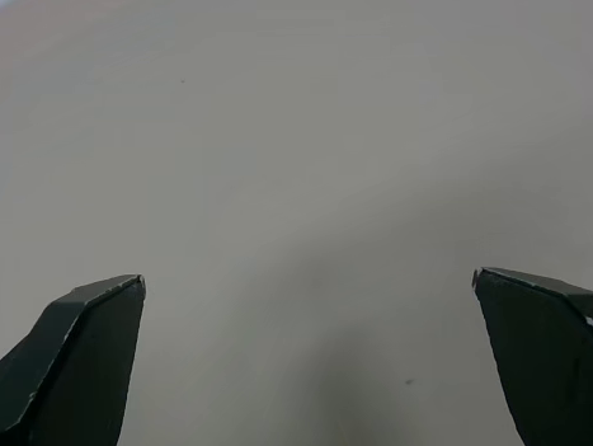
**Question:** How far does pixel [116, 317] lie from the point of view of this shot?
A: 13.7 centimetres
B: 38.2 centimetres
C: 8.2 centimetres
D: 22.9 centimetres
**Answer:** C

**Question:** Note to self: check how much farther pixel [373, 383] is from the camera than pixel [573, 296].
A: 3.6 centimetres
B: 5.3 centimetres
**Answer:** B

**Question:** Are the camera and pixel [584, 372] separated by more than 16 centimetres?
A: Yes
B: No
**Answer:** B

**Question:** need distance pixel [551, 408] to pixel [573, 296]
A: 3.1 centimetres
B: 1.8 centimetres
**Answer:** B

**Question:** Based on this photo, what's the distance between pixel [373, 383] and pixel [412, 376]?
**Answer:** 1.0 centimetres.

